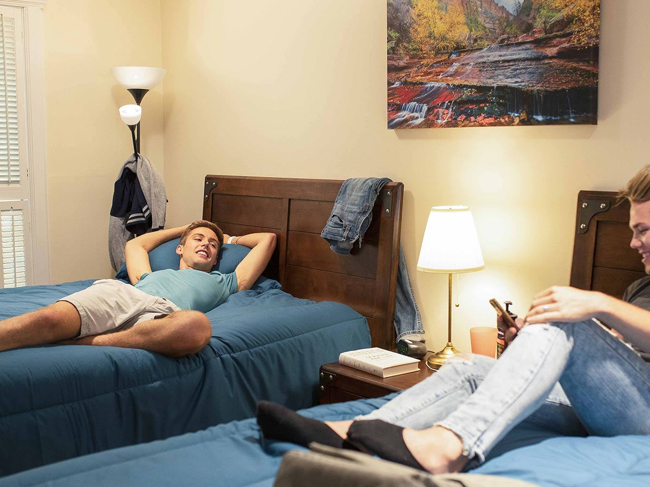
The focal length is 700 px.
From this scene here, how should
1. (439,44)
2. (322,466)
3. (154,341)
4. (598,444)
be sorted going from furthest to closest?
(439,44) > (154,341) > (598,444) > (322,466)

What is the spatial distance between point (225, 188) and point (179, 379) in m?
1.77

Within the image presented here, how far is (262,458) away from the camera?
160 centimetres

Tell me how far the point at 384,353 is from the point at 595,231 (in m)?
0.92

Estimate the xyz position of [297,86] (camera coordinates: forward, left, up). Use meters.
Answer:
(3.64, 0.14, 0.81)

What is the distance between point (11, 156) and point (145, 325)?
7.27 feet

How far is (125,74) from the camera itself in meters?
4.05

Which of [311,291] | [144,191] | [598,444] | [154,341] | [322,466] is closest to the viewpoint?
[322,466]

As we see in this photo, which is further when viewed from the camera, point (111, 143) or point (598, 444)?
point (111, 143)

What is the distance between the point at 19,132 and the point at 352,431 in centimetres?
330

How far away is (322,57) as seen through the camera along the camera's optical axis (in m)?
3.49

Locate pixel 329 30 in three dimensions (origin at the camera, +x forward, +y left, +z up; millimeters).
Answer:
(3441, -21, 1048)

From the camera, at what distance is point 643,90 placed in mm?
2371

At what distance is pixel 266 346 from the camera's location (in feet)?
8.82

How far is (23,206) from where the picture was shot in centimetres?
419

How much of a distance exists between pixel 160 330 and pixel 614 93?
5.84 ft

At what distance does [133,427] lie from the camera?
2.30m

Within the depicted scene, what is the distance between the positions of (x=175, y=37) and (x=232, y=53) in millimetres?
644

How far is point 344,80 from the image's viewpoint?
3389 mm

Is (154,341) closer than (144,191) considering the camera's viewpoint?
Yes

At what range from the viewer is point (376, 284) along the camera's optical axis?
3115mm

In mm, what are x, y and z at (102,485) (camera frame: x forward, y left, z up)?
(1433, 449, -490)

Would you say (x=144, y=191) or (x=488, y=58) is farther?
(x=144, y=191)
